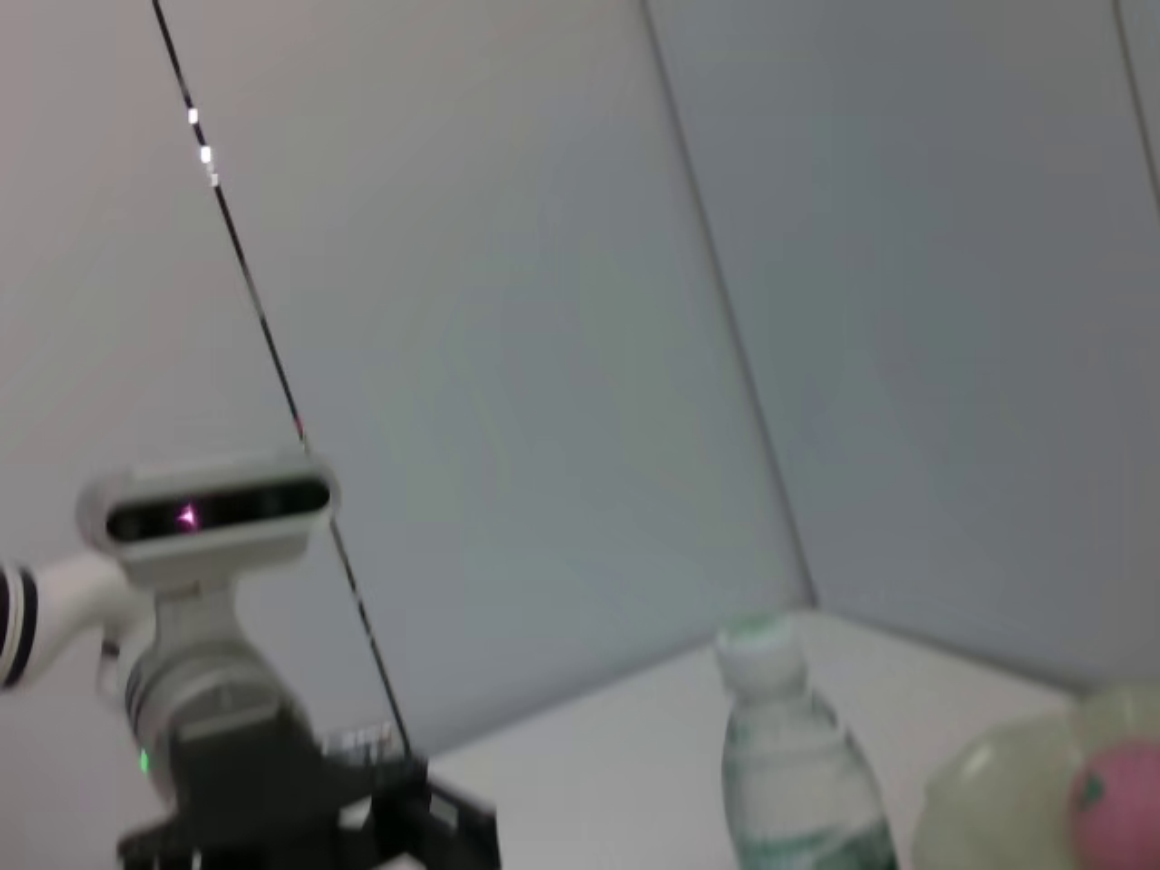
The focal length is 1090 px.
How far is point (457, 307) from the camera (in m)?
0.847
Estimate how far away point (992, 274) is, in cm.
61.9
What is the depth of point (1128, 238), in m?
0.529
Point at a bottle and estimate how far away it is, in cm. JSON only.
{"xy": [789, 763], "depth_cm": 40.2}
